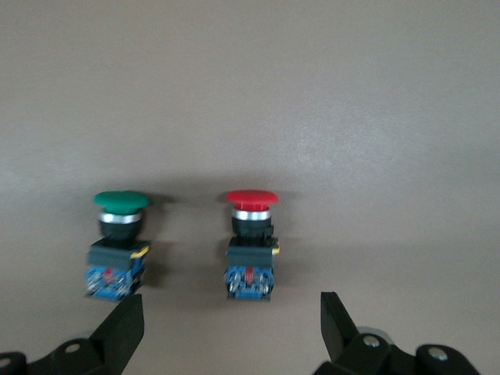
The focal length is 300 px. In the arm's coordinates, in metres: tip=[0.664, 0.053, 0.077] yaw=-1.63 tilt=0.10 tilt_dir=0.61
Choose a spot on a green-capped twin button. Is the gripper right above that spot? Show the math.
Green-capped twin button: at (118, 243)
Where the gripper would land: (241, 268)
Gap right in the image ≈ -0.094 m
Gap up in the image ≈ 0.016 m
Image right, in the arm's axes = (cos(yaw), sin(yaw)) = (cos(-1.63), sin(-1.63)) = (-0.059, -0.998)
Image up, in the arm's axes = (-sin(yaw), cos(yaw)) = (0.998, -0.059)
Move = gap right × image right + gap up × image up = -0.094 × (-0.059, -0.998) + 0.016 × (0.998, -0.059) = (0.022, 0.093) m
New position = tip + move = (0.664, 0.053) + (0.022, 0.093) = (0.686, 0.146) m
Length of the move = √(0.022² + 0.093²) = 0.096 m
Lined up (within 0.02 m)? 0.096 ≥ 0.02, so no
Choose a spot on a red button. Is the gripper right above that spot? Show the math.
Red button: at (252, 243)
Where the gripper would land: (241, 268)
Gap right in the image ≈ 0.009 m
Gap up in the image ≈ 0.017 m
Image right, in the arm's axes = (cos(yaw), sin(yaw)) = (cos(-1.63), sin(-1.63)) = (-0.059, -0.998)
Image up, in the arm's axes = (-sin(yaw), cos(yaw)) = (0.998, -0.059)
Move = gap right × image right + gap up × image up = 0.009 × (-0.059, -0.998) + 0.017 × (0.998, -0.059) = (0.016, -0.010) m
New position = tip + move = (0.664, 0.053) + (0.016, -0.010) = (0.680, 0.043) m
Length of the move = √(0.016² + (-0.010)²) = 0.019 m
Lined up (within 0.02 m)? 0.019 < 0.02, so yes
